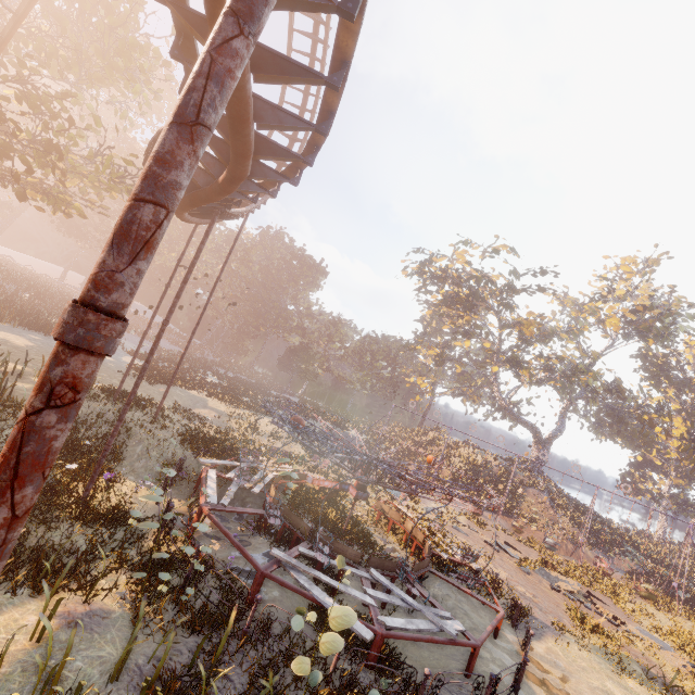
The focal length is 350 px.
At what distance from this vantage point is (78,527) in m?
9.00

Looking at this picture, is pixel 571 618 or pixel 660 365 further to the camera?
pixel 660 365

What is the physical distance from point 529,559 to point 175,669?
22411 mm

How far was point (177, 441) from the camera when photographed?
15852mm

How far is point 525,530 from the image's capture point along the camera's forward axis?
29.4m

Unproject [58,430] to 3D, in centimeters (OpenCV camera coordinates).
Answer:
(-104, 30, 124)

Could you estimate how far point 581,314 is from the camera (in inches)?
1511

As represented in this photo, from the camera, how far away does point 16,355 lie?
60.8ft

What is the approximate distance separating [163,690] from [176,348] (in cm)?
6302

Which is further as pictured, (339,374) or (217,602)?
(339,374)

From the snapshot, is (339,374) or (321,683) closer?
(321,683)

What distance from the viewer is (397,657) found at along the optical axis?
869 cm

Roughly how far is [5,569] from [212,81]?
956 centimetres

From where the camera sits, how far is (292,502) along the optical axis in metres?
14.8

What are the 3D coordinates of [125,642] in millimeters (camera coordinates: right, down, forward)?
(-4151, 5512, 6496)

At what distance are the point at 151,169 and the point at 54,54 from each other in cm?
2036

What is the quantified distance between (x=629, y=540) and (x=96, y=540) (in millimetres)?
50514

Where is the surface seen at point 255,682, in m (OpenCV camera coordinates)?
(-1.75, 6.39, 6.63)

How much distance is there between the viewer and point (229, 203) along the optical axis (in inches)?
361

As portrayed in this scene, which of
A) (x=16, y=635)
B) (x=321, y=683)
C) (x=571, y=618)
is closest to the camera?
(x=16, y=635)

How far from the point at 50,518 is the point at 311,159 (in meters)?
10.6

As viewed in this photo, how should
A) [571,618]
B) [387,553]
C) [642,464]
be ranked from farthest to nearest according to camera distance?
[642,464] > [571,618] > [387,553]

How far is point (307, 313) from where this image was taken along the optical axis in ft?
236
